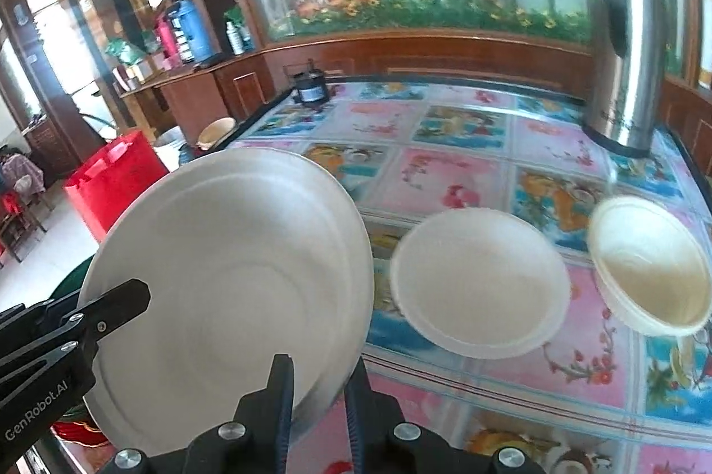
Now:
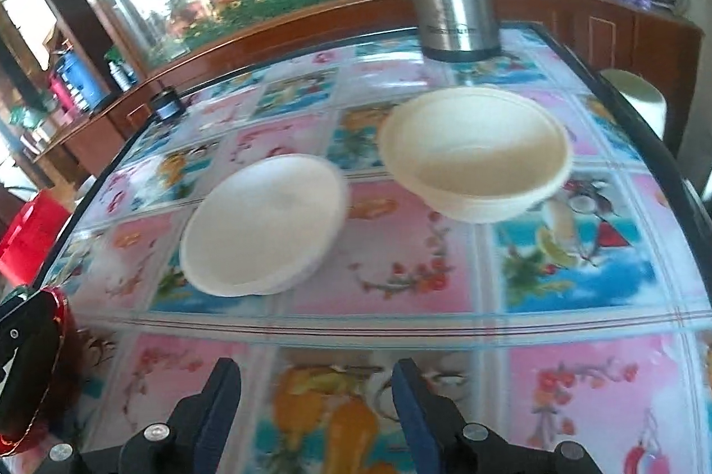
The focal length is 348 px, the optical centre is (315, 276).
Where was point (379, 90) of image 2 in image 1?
[550, 158]
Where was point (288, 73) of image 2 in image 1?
[449, 100]
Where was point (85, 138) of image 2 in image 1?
[183, 89]
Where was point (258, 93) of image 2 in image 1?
[419, 111]
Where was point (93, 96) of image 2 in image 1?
[201, 49]
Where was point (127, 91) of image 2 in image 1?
[239, 55]
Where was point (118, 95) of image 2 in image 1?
[229, 56]
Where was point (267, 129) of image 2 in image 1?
[440, 158]
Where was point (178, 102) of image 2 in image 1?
[324, 89]
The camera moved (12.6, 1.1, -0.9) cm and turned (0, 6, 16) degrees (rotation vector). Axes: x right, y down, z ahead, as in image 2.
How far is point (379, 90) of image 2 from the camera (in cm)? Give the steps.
Match in image 1: (550, 158)
Lens distortion: too large to triangulate
Estimated depth ≈ 38.0 cm
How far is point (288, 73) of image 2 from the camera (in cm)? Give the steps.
Match in image 1: (449, 100)
Lens distortion: too large to triangulate
Estimated depth ≈ 50.9 cm
